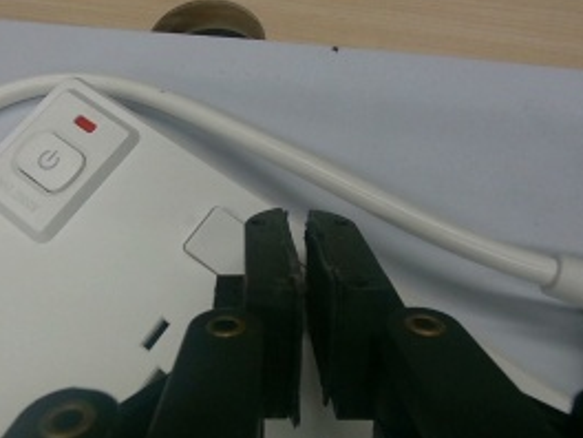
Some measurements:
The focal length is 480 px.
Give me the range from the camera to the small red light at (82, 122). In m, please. roughly 0.130 m
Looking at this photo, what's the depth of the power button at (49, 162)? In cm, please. roughly 12.6 cm
